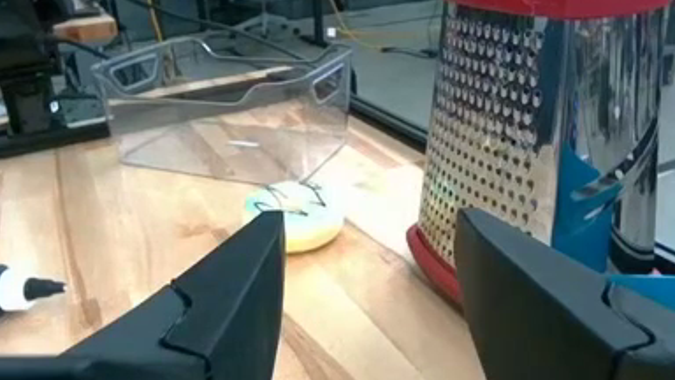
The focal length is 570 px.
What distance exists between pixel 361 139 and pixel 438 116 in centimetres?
29.7

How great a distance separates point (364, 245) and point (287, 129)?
0.146 m

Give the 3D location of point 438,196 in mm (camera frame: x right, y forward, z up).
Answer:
(65, 371, -4)

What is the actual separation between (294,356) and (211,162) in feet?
0.904

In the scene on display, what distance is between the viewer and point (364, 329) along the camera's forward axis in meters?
0.364

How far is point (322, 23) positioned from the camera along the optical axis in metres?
4.505

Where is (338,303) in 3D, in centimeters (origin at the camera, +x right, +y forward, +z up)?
(0.1, 38.9, -7.5)

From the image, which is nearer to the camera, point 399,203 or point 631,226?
point 631,226

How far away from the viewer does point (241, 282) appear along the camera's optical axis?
0.250 feet

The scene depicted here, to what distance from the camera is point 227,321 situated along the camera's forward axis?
2.65 inches

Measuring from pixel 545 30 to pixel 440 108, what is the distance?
96 millimetres

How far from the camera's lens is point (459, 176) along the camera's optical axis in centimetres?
34.7

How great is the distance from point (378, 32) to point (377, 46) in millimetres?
411

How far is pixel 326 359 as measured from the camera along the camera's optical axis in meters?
0.342

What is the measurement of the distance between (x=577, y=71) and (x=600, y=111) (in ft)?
0.078

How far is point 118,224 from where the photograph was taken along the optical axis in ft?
1.654

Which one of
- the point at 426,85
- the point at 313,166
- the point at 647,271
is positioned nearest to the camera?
the point at 647,271

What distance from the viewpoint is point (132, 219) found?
509mm

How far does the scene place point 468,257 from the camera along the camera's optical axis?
99 millimetres

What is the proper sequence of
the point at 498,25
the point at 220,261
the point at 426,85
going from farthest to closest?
the point at 426,85
the point at 498,25
the point at 220,261

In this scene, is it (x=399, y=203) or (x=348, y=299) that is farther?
(x=399, y=203)

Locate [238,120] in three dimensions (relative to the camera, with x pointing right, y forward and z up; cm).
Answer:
(-9.4, 54.0, 6.6)
